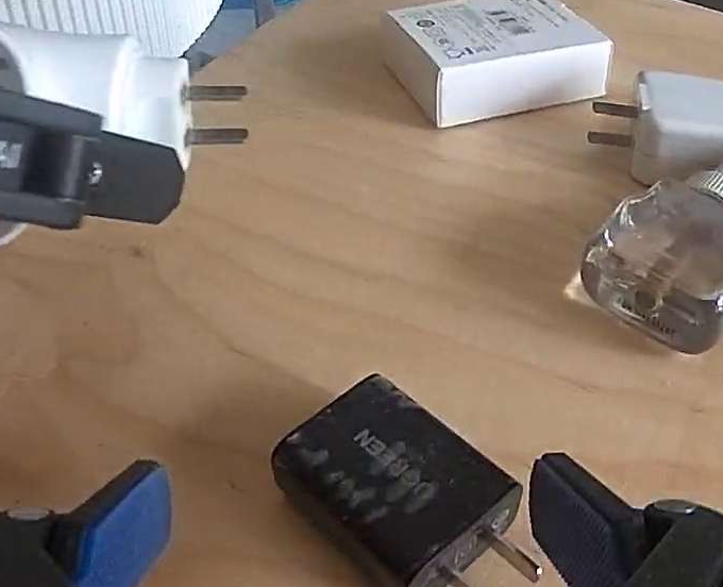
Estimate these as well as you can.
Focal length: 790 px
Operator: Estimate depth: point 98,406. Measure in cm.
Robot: Approx. 20.0 cm.
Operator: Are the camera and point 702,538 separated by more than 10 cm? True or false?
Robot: False.
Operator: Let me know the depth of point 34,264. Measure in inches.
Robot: Approx. 9.5 in.
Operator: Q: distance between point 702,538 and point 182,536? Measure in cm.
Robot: Approx. 12.3 cm.
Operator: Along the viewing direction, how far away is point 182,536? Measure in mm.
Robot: Approx. 173 mm.
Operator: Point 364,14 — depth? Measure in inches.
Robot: Approx. 14.0 in.
